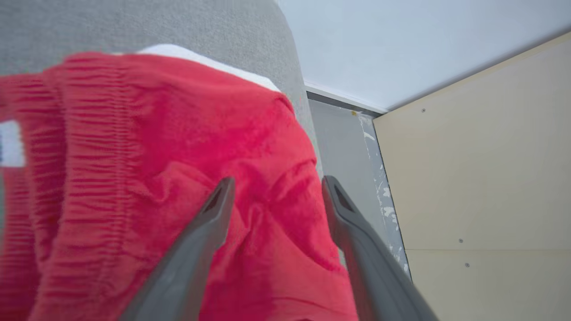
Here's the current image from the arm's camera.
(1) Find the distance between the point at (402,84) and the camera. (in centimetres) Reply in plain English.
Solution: The estimated depth of the point at (402,84) from the camera is 71.5 centimetres.
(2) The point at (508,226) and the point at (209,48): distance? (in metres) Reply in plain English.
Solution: distance from the point at (508,226) to the point at (209,48) is roughly 0.787 metres
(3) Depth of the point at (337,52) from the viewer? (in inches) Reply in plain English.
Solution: In camera coordinates, the point at (337,52) has a depth of 21.2 inches.
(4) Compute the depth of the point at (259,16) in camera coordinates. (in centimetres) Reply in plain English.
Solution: The camera sees the point at (259,16) at a depth of 22.1 centimetres.
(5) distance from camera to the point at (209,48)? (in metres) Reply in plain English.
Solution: The z-distance from the camera to the point at (209,48) is 0.163 metres.
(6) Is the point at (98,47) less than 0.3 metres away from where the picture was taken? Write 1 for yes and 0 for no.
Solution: 1
